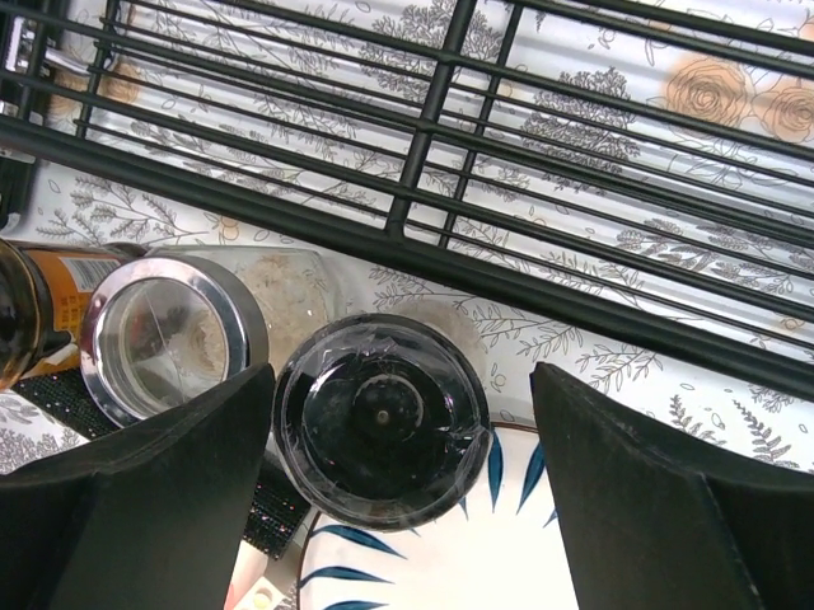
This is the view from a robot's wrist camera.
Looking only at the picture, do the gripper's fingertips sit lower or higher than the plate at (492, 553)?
higher
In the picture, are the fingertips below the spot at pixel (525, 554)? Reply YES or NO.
NO
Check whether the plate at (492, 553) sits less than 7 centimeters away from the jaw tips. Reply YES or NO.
NO
